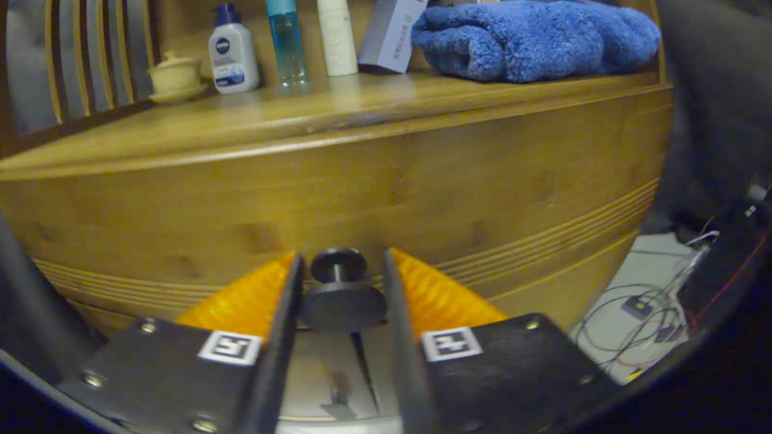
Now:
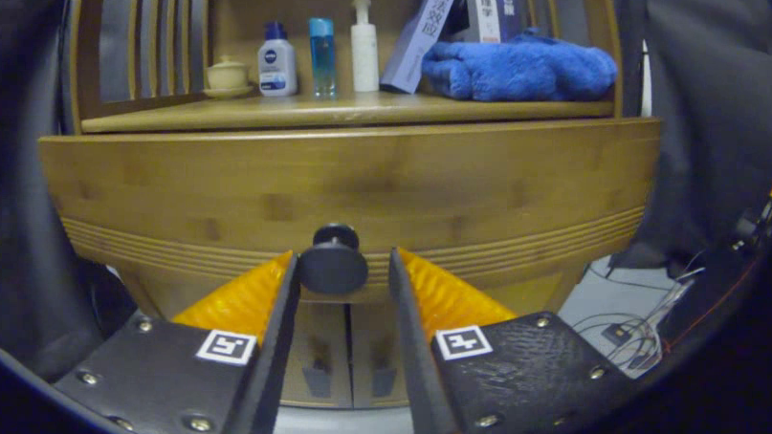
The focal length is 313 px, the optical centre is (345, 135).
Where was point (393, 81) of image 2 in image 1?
[378, 60]
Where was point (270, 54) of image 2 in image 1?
[222, 43]
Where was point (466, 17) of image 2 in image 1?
out of view
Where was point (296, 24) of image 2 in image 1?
[250, 4]
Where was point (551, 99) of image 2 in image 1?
[597, 74]
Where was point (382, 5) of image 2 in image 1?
out of view
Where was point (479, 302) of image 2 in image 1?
on the gripper
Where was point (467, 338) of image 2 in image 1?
on the gripper
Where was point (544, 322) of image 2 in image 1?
on the gripper
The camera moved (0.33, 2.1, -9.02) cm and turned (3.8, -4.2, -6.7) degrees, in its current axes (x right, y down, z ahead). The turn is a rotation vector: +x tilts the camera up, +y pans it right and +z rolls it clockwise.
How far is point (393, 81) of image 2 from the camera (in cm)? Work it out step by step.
Match in image 1: (378, 60)
Lens distortion: too large to triangulate
Depth ≈ 41.8 cm
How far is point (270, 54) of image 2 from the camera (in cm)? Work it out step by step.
Match in image 1: (222, 43)
Lens distortion: too large to triangulate
Depth ≈ 49.6 cm
